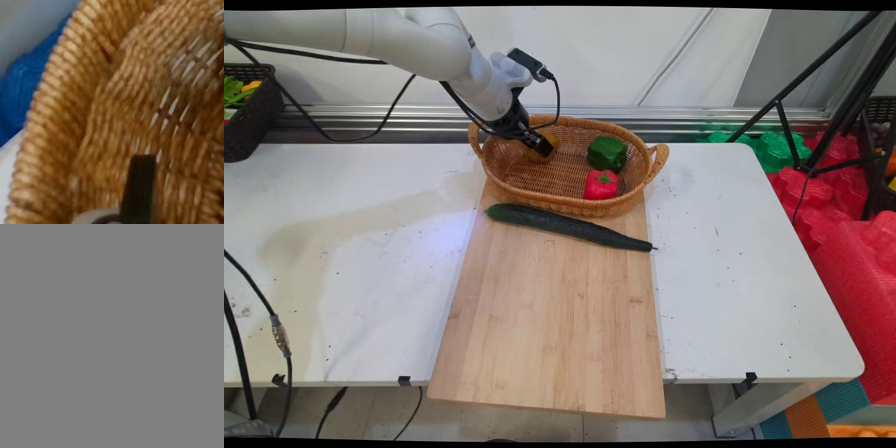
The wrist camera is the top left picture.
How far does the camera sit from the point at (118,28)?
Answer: 19.6cm
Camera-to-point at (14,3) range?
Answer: 50.3cm
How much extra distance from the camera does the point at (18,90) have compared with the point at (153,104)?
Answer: 34.8cm
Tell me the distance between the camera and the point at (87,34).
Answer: 18.8cm
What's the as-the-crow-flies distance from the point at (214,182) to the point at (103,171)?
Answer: 4.4cm
